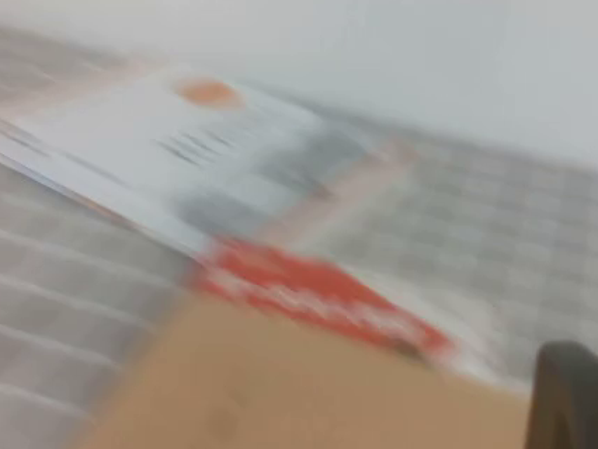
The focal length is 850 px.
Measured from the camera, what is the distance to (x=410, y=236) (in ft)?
1.918

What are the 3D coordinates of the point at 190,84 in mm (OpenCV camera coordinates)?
(-93, -120, 726)

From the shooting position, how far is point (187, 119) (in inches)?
26.32

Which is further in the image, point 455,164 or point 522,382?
point 455,164

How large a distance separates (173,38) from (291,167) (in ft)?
0.668

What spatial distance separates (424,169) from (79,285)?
1.003ft

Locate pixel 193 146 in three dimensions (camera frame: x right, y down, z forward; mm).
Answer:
(-79, -58, 629)

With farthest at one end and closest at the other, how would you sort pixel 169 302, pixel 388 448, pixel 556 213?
pixel 556 213
pixel 169 302
pixel 388 448

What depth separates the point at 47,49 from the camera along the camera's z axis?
747 millimetres

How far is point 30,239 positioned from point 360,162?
25.0 cm

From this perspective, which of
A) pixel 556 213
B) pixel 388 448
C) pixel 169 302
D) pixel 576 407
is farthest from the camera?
pixel 556 213

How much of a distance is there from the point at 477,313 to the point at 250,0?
0.350 metres

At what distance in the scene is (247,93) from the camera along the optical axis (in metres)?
0.722

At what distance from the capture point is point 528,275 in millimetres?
556

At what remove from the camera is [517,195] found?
64.9 cm

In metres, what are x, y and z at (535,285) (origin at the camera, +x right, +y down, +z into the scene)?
(0.151, 0.039, 0.547)

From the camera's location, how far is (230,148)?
0.632 meters

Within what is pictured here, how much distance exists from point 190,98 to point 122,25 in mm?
107

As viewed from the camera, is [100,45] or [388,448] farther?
[100,45]

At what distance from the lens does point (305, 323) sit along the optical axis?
44.7 cm

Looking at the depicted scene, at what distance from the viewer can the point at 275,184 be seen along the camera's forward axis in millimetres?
593

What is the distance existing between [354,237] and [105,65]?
0.306 metres

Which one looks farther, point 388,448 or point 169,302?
point 169,302
